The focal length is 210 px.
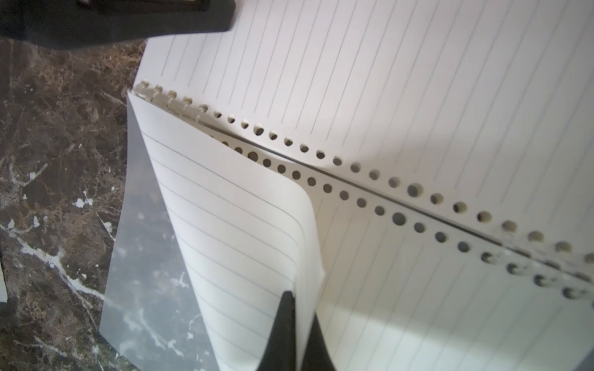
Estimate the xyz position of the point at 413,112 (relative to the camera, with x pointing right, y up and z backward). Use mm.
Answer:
(58, 33, -102)

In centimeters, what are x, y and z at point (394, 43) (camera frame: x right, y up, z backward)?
(4.9, 6.5, -10.2)

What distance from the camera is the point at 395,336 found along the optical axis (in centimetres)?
11.0

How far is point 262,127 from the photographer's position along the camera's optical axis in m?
0.12

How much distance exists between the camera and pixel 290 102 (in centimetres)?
11.7

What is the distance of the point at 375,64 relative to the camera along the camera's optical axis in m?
0.10

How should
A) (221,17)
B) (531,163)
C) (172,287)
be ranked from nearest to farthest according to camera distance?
(531,163)
(221,17)
(172,287)

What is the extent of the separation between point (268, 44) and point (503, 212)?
14.2 centimetres

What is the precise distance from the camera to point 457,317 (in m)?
0.10

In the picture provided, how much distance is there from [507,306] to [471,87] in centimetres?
9.6

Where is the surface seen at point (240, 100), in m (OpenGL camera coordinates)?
(-0.033, 0.047, -0.125)

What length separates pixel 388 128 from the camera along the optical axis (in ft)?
0.35

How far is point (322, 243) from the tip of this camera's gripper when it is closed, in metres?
0.03

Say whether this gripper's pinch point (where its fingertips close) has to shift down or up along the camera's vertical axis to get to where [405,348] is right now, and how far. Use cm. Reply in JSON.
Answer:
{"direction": "down", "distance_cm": 3.0}

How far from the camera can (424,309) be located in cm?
10.5

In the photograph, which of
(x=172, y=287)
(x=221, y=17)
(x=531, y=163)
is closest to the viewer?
(x=531, y=163)

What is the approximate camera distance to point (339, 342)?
0.12 metres

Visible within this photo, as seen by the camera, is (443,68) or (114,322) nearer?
(443,68)

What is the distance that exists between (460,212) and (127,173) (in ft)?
0.69

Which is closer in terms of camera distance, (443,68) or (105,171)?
(443,68)

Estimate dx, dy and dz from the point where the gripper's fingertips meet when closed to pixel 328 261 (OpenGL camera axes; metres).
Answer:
(0.018, 0.010, -0.022)

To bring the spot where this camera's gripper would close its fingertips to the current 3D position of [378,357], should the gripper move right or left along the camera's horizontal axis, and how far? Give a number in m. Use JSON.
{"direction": "right", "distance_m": 0.044}

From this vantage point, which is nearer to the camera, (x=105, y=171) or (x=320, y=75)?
(x=320, y=75)

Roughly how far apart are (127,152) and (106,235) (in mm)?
66

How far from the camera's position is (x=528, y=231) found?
92 mm

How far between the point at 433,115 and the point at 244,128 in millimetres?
102

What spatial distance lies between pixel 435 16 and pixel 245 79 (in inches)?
3.93
